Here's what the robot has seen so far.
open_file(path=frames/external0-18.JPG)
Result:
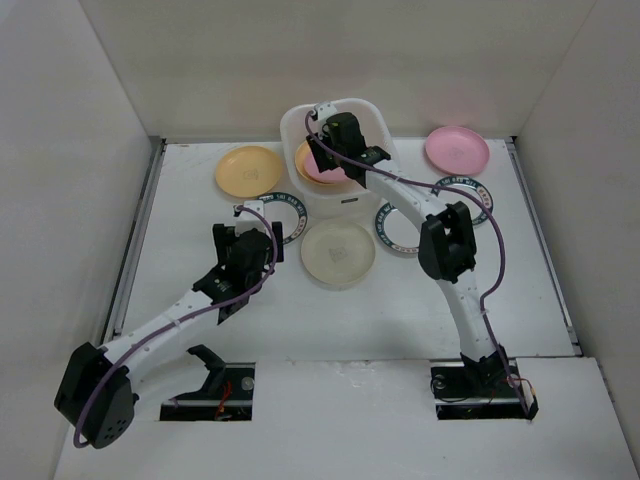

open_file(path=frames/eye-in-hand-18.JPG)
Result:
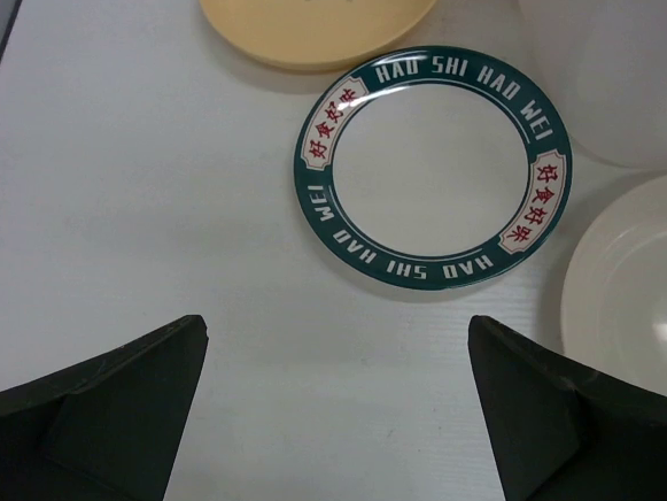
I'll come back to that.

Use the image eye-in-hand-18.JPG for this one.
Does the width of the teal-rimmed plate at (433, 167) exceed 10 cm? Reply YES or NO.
YES

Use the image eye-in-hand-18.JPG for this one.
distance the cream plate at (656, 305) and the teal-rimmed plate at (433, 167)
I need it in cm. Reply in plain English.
I get 16.3 cm.

